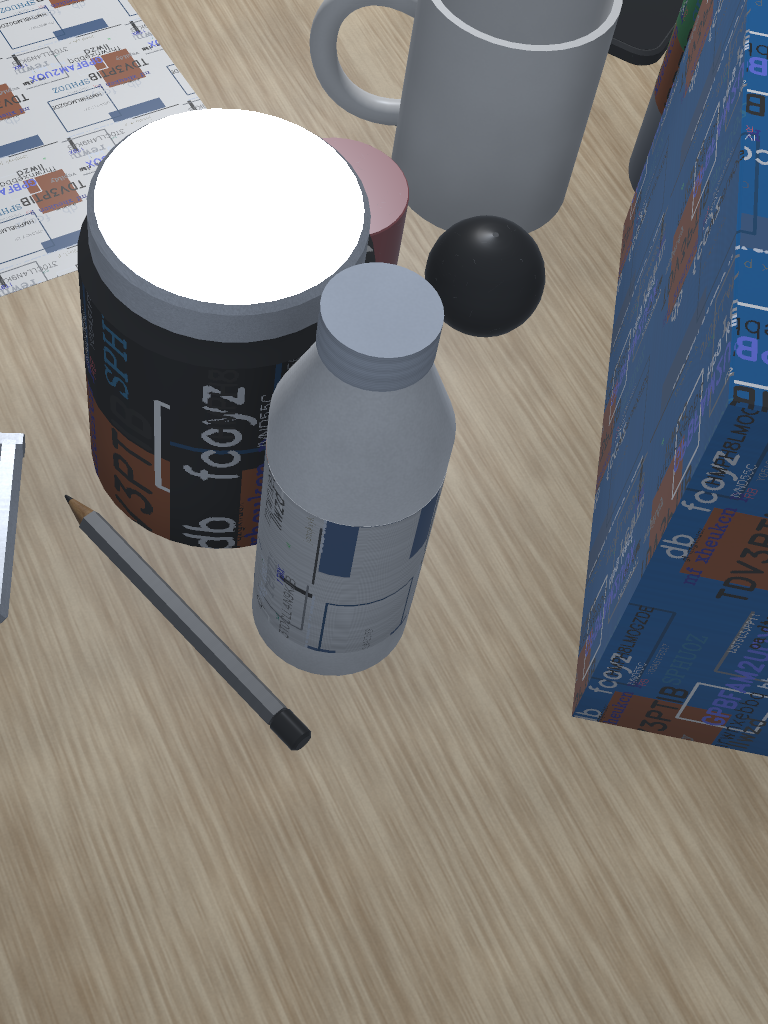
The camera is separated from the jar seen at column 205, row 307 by 39.5cm.
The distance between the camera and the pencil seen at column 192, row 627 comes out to 46.6cm.
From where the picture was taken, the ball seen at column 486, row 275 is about 52.0cm away.
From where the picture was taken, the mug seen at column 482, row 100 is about 52.6cm away.
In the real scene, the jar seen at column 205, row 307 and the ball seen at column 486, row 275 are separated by 15.2cm, point to point.
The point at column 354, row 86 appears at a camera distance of 57.5cm.
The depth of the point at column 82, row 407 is 51.6cm.
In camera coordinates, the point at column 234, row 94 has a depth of 60.8cm.
